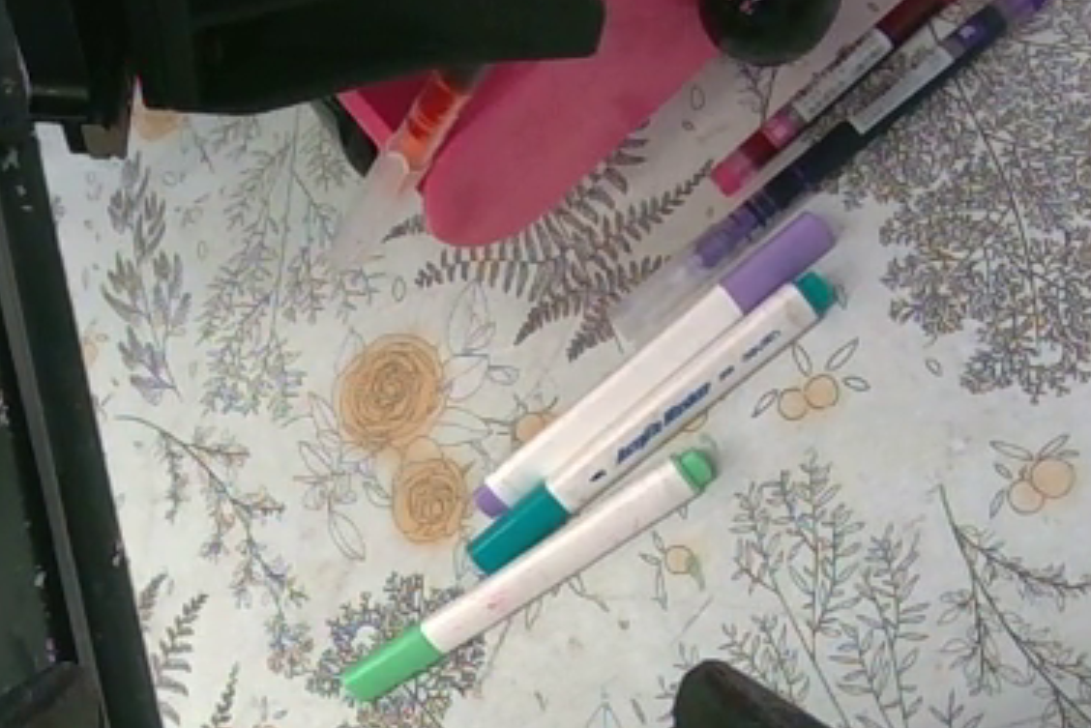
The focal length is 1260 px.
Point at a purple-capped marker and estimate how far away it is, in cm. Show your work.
Pixel: (793, 247)
Opposite edges: (479, 508), (823, 223)
Span in pixels = √((823 - 479)² + (508 - 223)²) = 447 px
Physical span ≈ 12.3 cm
Distance = focal length · physical span / span in pixels = 1260 · 12.3 / 447 = 34.7 cm
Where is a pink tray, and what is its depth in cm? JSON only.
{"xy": [520, 181], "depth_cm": 30.7}
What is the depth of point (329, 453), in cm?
41.1
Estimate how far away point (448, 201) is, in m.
0.30
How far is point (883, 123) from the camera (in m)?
0.34
